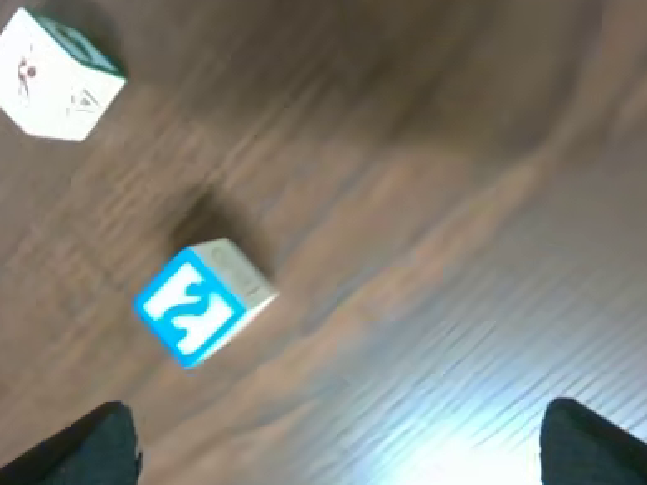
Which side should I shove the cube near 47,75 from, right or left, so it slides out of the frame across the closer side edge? right
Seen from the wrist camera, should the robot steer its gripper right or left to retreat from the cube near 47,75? right
